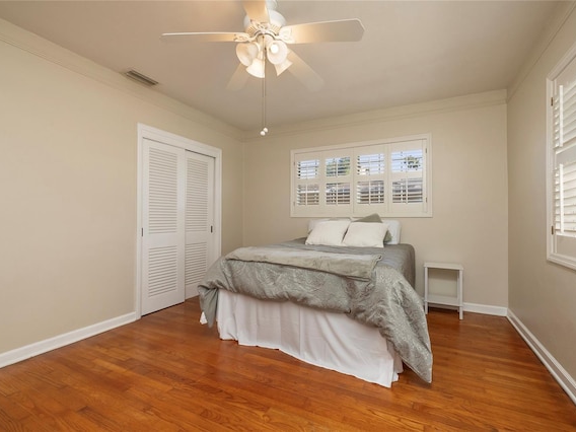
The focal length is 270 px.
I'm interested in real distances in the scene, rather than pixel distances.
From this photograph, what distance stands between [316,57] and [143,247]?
8.81ft

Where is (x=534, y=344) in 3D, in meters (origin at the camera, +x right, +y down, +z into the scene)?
(2.01, 1.04, 2.11)

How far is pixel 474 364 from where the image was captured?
195 centimetres

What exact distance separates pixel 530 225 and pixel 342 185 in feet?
7.05

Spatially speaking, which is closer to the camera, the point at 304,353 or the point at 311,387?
the point at 311,387

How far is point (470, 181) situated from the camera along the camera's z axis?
314cm

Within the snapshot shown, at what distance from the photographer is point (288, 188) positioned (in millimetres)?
4287

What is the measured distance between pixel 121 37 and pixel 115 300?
2.44 m

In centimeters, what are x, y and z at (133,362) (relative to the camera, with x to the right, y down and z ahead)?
(-117, 111, 209)

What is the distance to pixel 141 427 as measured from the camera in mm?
1438

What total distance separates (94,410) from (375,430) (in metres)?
1.57

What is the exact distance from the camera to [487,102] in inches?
119

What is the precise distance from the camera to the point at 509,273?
2.89 metres

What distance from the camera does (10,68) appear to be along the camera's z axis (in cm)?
214

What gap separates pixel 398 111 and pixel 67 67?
11.6ft

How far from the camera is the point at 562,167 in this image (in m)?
1.74

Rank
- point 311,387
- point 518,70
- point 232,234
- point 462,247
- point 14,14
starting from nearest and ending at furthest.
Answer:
point 311,387 → point 14,14 → point 518,70 → point 462,247 → point 232,234

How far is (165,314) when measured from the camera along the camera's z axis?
3136mm

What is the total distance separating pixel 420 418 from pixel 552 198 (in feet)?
5.85

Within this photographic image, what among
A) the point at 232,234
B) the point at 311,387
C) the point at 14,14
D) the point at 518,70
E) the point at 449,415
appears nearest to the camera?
the point at 449,415

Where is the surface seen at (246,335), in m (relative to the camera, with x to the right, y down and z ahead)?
(-0.36, 1.04, 2.37)

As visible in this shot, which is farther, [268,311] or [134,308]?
[134,308]

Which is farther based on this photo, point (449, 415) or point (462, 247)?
point (462, 247)
